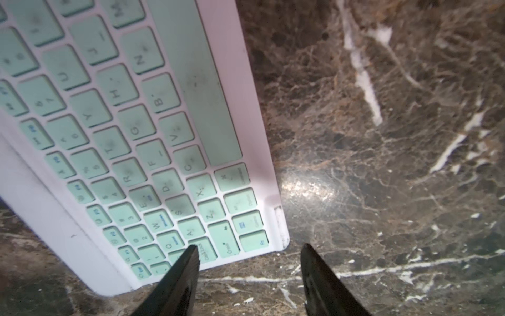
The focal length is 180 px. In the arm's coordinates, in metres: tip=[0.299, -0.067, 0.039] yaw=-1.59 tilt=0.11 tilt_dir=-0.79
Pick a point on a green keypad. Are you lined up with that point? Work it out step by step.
Green keypad: at (220, 229)
Where the gripper would land: (245, 218)
Error right in the image ≈ -0.018 m
Error up in the image ≈ -0.008 m
Image right, in the arm's axes = (cos(yaw), sin(yaw)) = (cos(-1.59), sin(-1.59)) = (-0.019, -1.000)
Image up, in the arm's axes = (-sin(yaw), cos(yaw)) = (1.000, -0.019)
Move = error right × image right + error up × image up = -0.018 × (-0.019, -1.000) + (-0.008) × (1.000, -0.019) = (-0.008, 0.018) m
Target = tip + move = (0.299, -0.067) + (-0.008, 0.018) = (0.291, -0.049) m
Length of the move = √((-0.008)² + 0.018²) = 0.01970 m
Lined up (within 0.02 m)? 0.01970 < 0.02, so yes
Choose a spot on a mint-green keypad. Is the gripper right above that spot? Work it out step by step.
Mint-green keypad: at (158, 88)
Where the gripper would land: (245, 218)
Error right in the image ≈ -0.042 m
Error up in the image ≈ 0.078 m
Image right, in the arm's axes = (cos(yaw), sin(yaw)) = (cos(-1.59), sin(-1.59)) = (-0.019, -1.000)
Image up, in the arm's axes = (-sin(yaw), cos(yaw)) = (1.000, -0.019)
Move = error right × image right + error up × image up = -0.042 × (-0.019, -1.000) + 0.078 × (1.000, -0.019) = (0.079, 0.041) m
Target = tip + move = (0.299, -0.067) + (0.079, 0.041) = (0.378, -0.026) m
Length of the move = √(0.079² + 0.041²) = 0.089 m
Lined up (within 0.02 m)? 0.089 ≥ 0.02, so no
